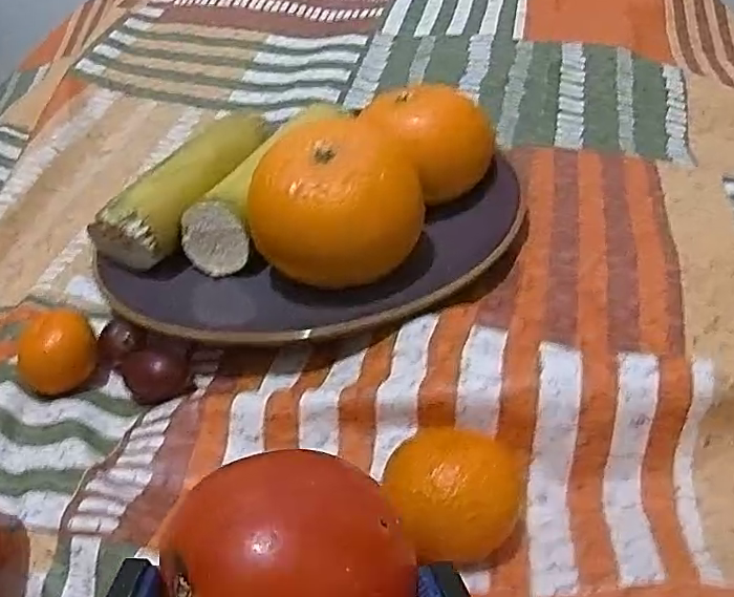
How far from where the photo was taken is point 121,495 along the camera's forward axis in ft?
0.60

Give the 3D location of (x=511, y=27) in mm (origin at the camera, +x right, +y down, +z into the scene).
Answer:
(108, -201, 441)

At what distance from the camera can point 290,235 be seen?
0.748 ft

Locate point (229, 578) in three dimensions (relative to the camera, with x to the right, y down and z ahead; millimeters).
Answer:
(-21, 44, 94)

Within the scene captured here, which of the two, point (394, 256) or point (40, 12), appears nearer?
point (394, 256)

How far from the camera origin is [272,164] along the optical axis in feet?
0.78

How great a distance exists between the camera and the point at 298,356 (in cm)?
23.3

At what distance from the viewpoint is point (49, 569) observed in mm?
161

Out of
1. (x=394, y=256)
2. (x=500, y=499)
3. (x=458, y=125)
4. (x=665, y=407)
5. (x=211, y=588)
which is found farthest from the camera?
(x=458, y=125)

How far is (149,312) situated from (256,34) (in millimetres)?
304

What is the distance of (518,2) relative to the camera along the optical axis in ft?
1.53

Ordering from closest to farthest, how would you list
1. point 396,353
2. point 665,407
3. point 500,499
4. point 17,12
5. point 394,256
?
point 500,499
point 665,407
point 396,353
point 394,256
point 17,12

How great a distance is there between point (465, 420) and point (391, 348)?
0.04 meters

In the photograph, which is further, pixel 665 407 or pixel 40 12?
pixel 40 12

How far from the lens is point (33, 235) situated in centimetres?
31.8

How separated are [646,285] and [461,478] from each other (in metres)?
0.13

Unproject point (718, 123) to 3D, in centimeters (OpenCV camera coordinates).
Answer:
(23.3, -12.5, 37.6)

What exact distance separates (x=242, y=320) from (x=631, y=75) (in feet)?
1.03

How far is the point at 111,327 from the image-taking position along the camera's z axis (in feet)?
0.77

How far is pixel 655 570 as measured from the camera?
14.9 cm

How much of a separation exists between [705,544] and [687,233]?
145mm

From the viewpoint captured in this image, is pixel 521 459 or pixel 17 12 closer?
pixel 521 459

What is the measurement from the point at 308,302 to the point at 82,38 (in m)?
0.44
